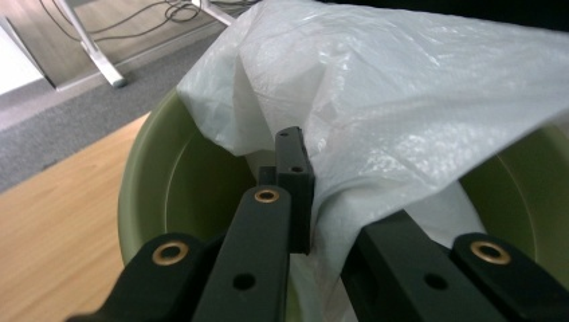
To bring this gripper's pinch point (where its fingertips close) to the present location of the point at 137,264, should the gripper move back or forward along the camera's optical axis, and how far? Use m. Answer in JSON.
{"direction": "back", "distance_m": 0.051}

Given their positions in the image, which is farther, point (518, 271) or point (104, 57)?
point (104, 57)

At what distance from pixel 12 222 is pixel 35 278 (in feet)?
0.288

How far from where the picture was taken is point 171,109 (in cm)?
17.4

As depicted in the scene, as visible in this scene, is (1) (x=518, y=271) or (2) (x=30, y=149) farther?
(2) (x=30, y=149)

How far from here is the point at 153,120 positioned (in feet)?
0.537

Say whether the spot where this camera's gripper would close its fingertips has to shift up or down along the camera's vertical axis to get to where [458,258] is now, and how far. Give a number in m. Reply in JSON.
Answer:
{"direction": "down", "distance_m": 0.024}

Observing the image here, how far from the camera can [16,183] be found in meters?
1.137

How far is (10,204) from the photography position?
1.164 feet

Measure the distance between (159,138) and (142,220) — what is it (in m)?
0.051

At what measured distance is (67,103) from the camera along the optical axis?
4.568ft

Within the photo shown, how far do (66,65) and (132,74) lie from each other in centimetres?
38.5

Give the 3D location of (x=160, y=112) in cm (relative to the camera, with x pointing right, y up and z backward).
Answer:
(-7.2, 2.8, -16.8)

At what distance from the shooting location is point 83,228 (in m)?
0.333

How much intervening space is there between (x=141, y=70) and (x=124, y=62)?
0.127 metres

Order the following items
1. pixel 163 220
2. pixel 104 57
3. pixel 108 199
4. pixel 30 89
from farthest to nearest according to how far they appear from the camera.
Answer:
pixel 104 57 → pixel 30 89 → pixel 108 199 → pixel 163 220

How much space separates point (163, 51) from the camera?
1.640m

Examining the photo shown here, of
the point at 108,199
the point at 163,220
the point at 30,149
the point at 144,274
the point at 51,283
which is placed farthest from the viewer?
the point at 30,149

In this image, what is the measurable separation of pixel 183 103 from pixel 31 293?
28.1 cm

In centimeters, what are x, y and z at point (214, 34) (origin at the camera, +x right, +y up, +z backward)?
(-42.1, 75.7, -173.3)

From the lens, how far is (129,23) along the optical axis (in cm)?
182.3

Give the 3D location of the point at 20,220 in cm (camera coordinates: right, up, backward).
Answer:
(-31.1, -7.1, -34.1)

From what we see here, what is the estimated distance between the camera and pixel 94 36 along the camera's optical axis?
1.739 meters

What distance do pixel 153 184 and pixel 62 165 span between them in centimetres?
32.9

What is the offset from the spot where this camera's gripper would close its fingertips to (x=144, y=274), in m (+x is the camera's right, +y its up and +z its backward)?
(-0.031, -0.026, 0.053)

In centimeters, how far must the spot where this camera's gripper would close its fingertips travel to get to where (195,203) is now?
10.7

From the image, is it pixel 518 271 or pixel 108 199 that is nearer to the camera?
pixel 518 271
